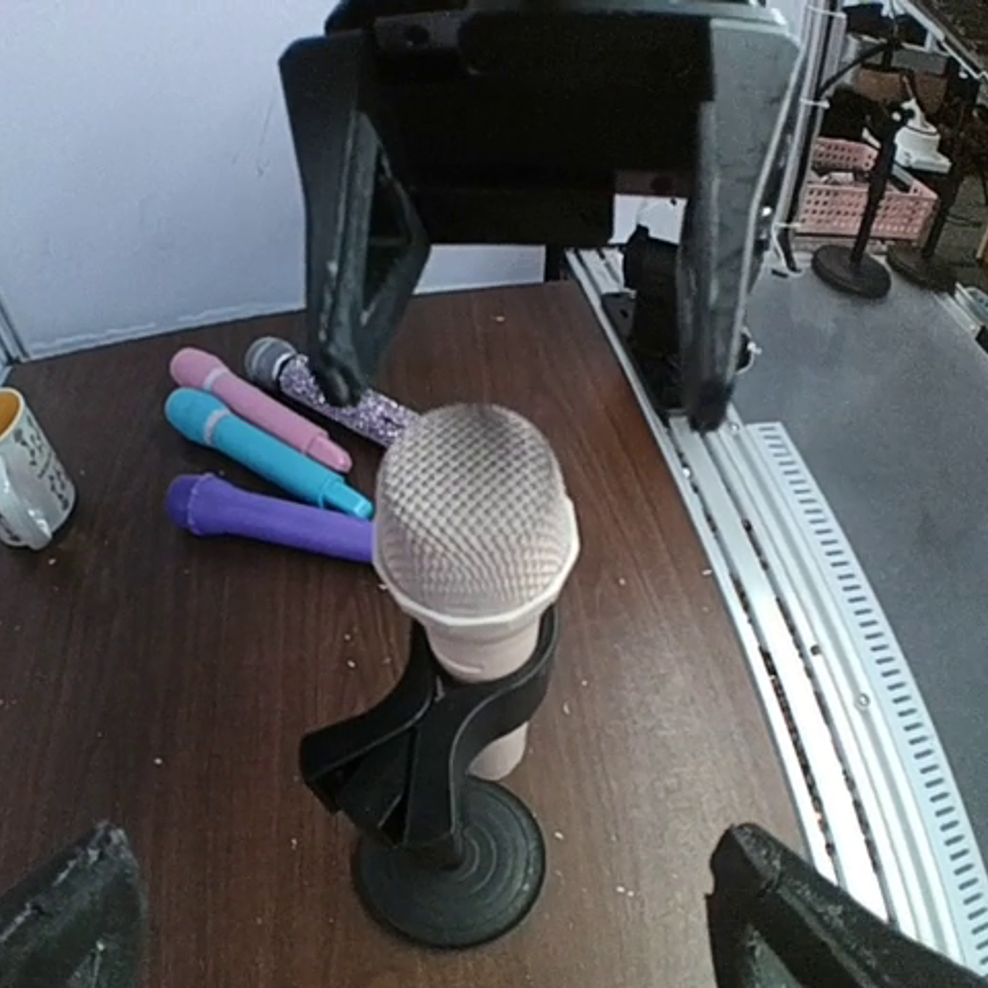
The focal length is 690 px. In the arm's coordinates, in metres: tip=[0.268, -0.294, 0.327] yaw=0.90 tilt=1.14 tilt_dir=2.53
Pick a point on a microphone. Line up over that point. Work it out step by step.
Microphone: at (476, 536)
Going straight down, the gripper lands at: (489, 975)
Offset right in the image ≈ 0.009 m
Offset up in the image ≈ 0.067 m
Image right, in the arm's axes = (cos(yaw), sin(yaw)) = (cos(0.90), sin(0.90)) = (0.622, 0.783)
Image up, in the arm's axes = (-sin(yaw), cos(yaw)) = (-0.783, 0.622)
Move = offset right * image right + offset up * image up = 0.009 * (0.622, 0.783) + 0.067 * (-0.783, 0.622) = (-0.047, 0.049) m
New position = tip + move = (0.268, -0.294) + (-0.047, 0.049) = (0.221, -0.245) m
Distance to move = sqrt((-0.047)^2 + 0.049^2) = 0.068 m
Lined up to begin with (within 0.02 m)? 0.068 >= 0.02, so no
